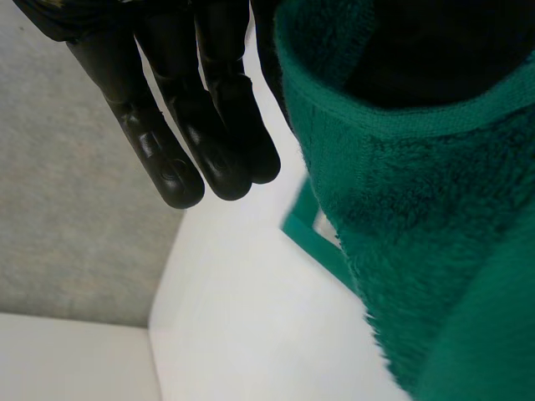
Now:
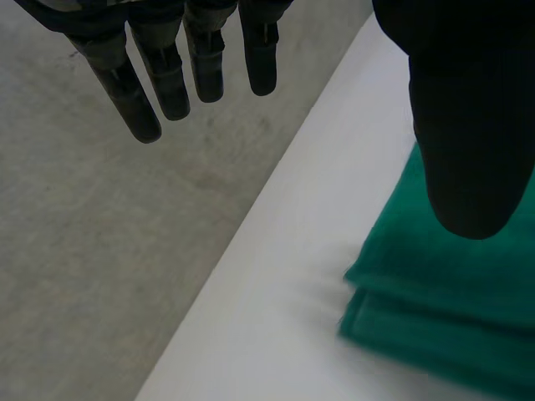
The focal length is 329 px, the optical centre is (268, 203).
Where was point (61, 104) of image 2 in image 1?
out of view
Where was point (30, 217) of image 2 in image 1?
[14, 65]
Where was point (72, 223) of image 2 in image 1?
[63, 68]
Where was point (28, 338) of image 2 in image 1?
[63, 191]
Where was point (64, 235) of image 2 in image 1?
[60, 82]
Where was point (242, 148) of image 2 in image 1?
out of view
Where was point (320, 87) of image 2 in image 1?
out of view
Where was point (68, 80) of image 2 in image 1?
out of view
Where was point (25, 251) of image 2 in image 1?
[25, 104]
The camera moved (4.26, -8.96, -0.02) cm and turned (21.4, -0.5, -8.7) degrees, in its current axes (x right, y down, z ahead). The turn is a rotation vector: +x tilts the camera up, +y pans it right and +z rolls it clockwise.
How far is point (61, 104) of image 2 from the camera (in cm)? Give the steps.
Match in image 1: out of view, so can't triangulate
Estimated depth ≈ 55.7 cm
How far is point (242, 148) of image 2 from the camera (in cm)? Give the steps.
Match in image 1: out of view, so can't triangulate
Estimated depth ≈ 69.0 cm
